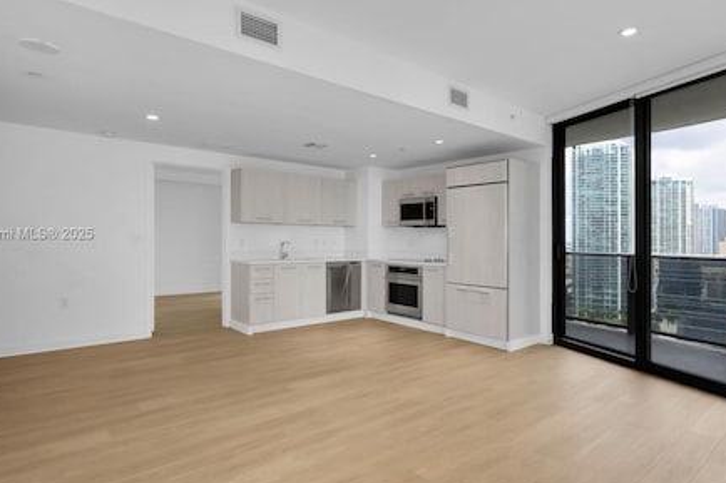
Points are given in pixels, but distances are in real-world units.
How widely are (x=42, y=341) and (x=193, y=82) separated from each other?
3.58m

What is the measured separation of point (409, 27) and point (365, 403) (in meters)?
2.70

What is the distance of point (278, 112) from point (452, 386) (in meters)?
2.83

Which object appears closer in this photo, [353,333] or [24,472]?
[24,472]

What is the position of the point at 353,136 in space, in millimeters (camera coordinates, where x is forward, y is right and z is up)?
(4646, -61, 1174)

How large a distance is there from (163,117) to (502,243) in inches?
144

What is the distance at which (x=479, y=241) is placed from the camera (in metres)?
4.77

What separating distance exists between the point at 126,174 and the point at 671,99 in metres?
5.95

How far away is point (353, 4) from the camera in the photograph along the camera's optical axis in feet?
8.31

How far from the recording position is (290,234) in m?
6.72

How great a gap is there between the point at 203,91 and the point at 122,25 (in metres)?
1.00

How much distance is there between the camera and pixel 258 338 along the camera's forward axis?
5364 mm

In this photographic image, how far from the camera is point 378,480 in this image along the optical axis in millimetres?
2133

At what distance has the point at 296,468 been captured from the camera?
90.5 inches

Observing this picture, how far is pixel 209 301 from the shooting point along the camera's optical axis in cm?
846

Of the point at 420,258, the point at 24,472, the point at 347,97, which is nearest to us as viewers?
the point at 24,472

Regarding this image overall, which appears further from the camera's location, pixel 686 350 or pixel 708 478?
pixel 686 350

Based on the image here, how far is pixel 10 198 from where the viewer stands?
15.9 ft

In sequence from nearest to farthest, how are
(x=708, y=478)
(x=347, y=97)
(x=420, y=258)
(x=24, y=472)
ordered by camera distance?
(x=708, y=478) → (x=24, y=472) → (x=347, y=97) → (x=420, y=258)

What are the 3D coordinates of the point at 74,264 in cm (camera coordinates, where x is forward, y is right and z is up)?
(517, -318, -26)

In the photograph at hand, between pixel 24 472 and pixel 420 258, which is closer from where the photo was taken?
pixel 24 472

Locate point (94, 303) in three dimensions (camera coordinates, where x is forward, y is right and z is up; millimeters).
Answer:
(5267, -3021, -704)

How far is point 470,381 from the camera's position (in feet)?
11.5
